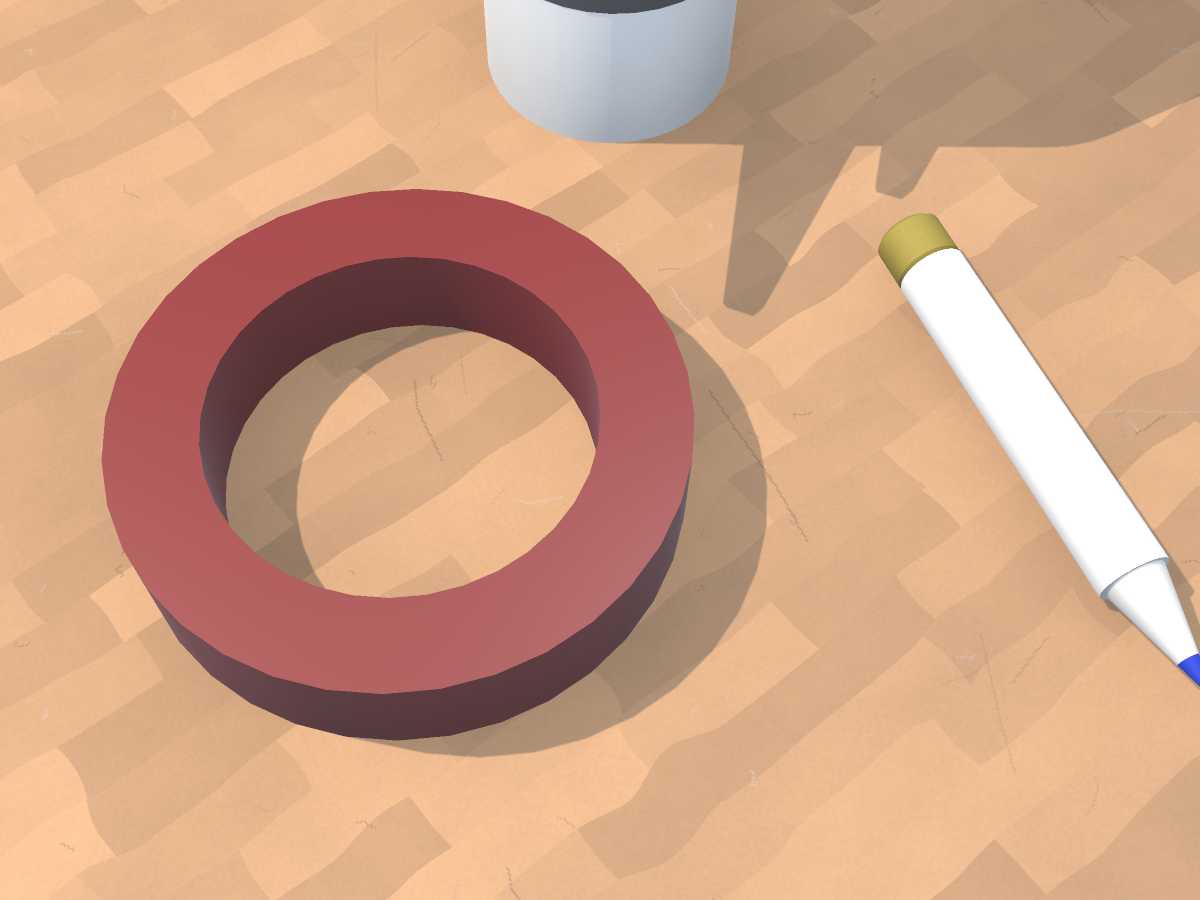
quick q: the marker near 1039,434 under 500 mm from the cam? yes
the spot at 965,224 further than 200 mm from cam yes
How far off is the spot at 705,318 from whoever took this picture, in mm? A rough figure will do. 316 mm
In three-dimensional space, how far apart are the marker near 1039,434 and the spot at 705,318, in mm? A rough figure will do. 75 mm
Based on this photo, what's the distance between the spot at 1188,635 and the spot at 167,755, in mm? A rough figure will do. 191 mm
